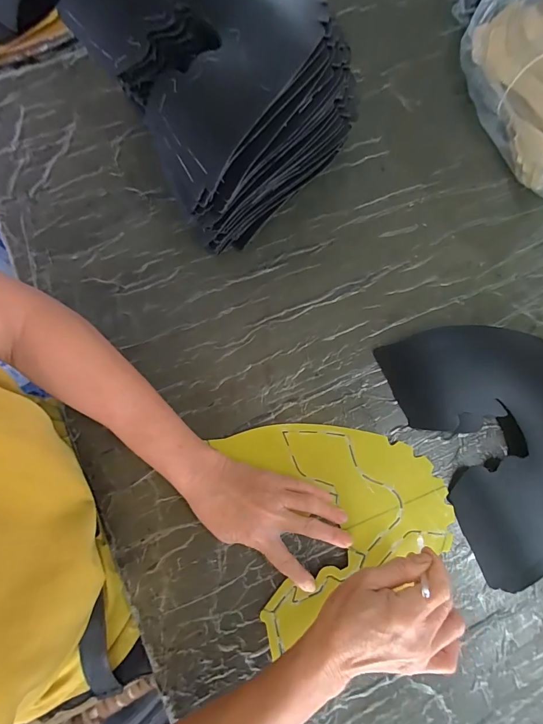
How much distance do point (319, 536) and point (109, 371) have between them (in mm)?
241

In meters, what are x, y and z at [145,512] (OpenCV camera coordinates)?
(-0.124, 0.156, 0.368)

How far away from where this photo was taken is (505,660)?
29.1 centimetres

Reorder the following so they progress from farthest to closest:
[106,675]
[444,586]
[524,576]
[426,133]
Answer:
[426,133] → [106,675] → [524,576] → [444,586]

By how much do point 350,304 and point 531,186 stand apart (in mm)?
270

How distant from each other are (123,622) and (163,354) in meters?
0.290

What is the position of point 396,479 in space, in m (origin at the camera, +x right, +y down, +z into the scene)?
(0.134, 0.126, 0.355)

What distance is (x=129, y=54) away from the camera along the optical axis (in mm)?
398

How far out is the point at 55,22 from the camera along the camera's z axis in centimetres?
56.3

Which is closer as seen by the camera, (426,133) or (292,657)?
(292,657)

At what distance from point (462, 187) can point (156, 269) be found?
392 mm

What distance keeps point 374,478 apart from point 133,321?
31.8cm

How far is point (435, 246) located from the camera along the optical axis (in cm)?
44.1

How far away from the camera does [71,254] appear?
470 mm

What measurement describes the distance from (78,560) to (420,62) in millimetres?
712

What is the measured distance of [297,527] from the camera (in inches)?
12.49

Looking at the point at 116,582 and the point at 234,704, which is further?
the point at 116,582

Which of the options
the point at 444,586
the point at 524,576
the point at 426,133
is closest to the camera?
the point at 444,586

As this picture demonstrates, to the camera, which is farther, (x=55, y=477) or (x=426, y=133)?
(x=426, y=133)

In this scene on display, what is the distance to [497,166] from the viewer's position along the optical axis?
0.471m

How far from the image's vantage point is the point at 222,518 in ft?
1.067

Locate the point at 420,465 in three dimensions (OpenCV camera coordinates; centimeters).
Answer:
(16.1, 11.3, 35.8)

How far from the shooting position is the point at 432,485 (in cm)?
34.9
